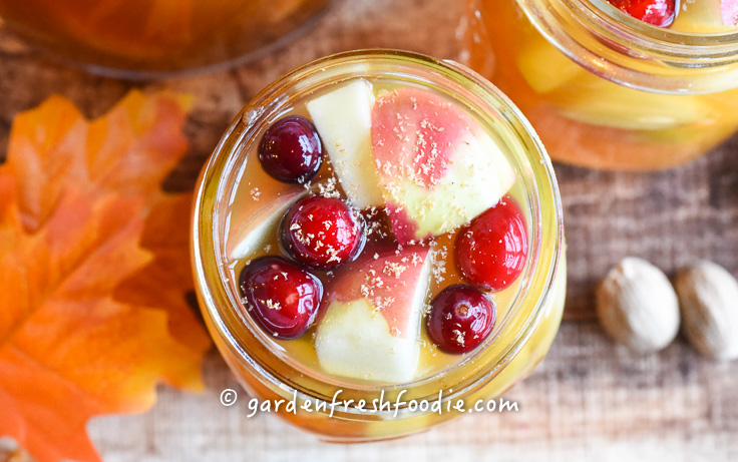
| farther of pixel (108,107) and the apple chunk seen at (434,163) | Pixel (108,107). |
| the cranberry seen at (493,247) vs pixel (64,174) closest | The cranberry seen at (493,247). |
| distance camera to the mason jar rim seen at (279,100) | 0.245 metres. |
| distance from the cranberry seen at (493,247) to the apple chunk seen at (434,163) | 0.022 metres. |
| camera range to the glass mason jar seen at (316,384) | 0.234 metres. |
| pixel (196,1) distance from lens | 0.255 metres. |
